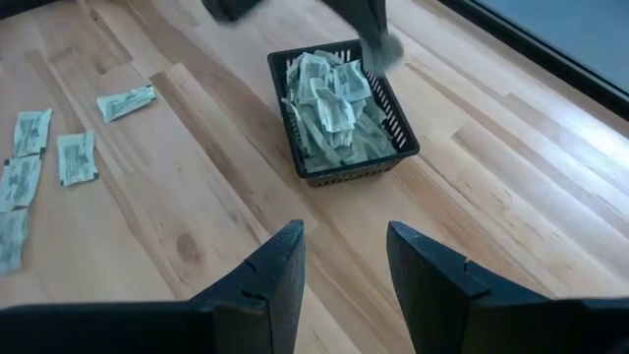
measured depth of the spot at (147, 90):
15.0 inches
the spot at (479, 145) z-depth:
13.9 inches
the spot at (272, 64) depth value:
13.0 inches
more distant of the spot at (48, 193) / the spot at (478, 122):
the spot at (478, 122)
